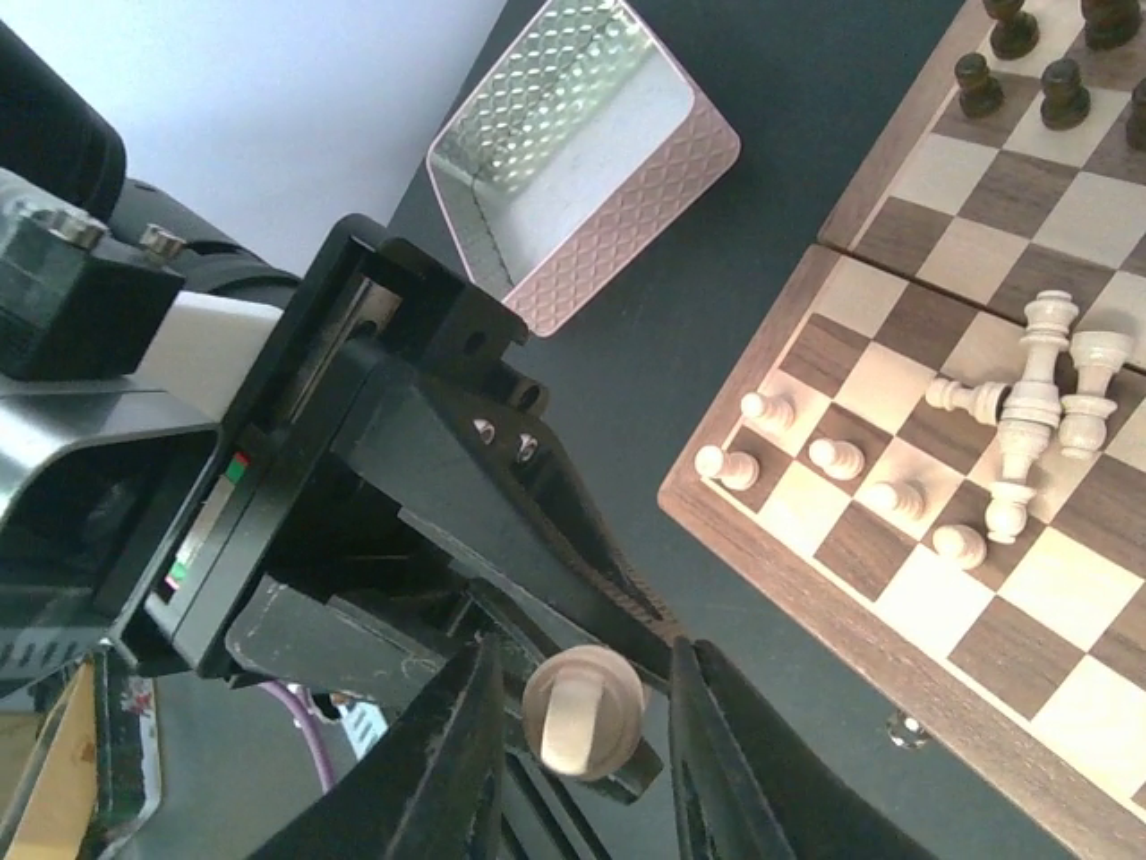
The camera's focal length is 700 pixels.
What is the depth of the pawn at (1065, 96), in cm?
26.6
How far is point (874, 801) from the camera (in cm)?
27.9
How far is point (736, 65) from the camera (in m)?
0.403
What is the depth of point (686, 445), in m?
0.343
